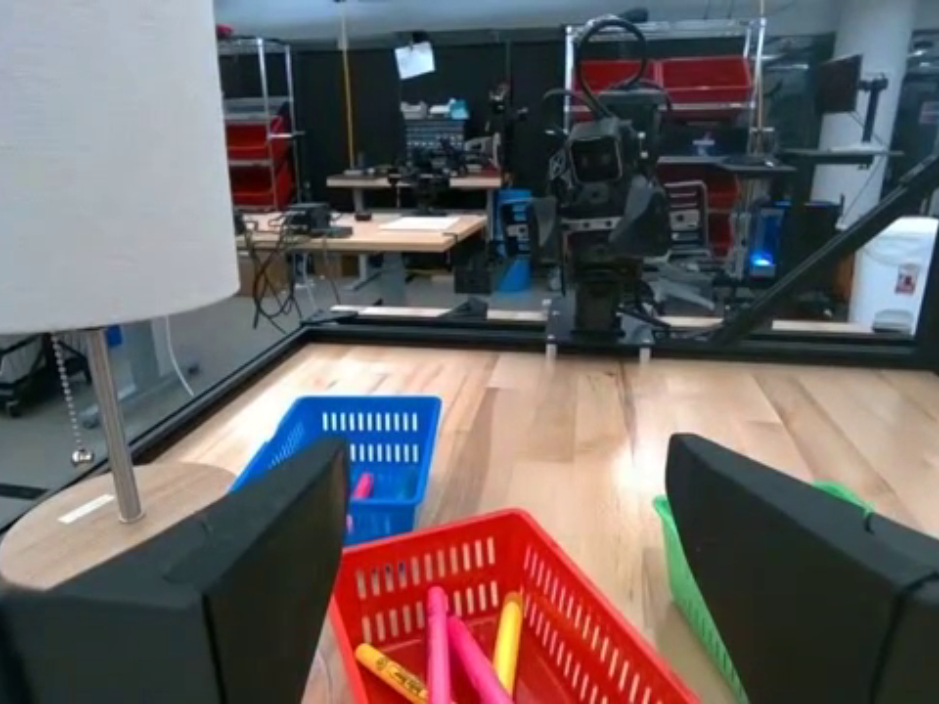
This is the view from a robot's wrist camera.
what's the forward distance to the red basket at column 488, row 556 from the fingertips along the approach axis 18.5cm
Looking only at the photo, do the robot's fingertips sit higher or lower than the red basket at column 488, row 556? higher
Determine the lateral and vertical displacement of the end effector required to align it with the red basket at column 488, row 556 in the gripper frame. 0.6cm to the right, 15.9cm down
